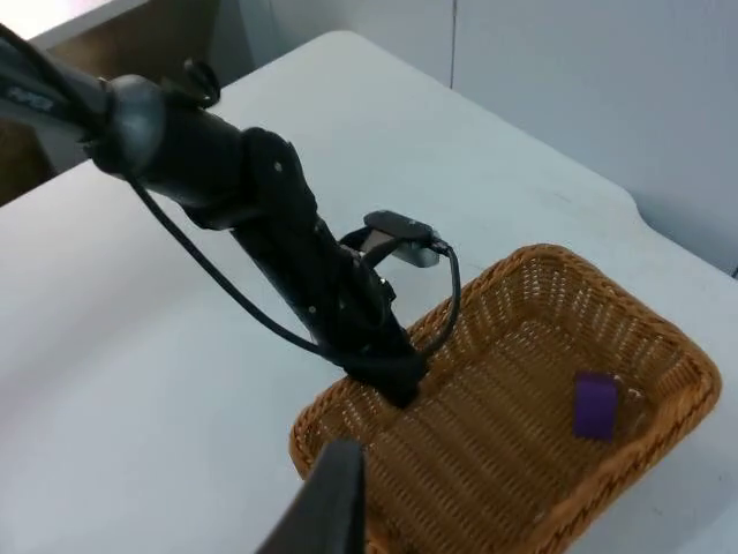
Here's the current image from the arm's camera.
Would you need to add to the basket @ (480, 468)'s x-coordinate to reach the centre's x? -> No
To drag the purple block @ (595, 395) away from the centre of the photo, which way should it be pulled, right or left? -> Right
